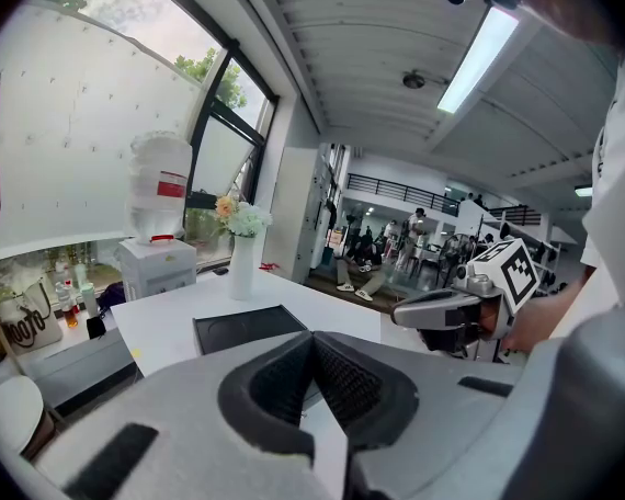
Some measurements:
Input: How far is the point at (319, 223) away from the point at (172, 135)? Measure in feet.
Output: ~7.1 ft
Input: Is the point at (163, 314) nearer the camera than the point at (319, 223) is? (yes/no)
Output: Yes
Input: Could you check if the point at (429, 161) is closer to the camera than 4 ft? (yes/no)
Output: No
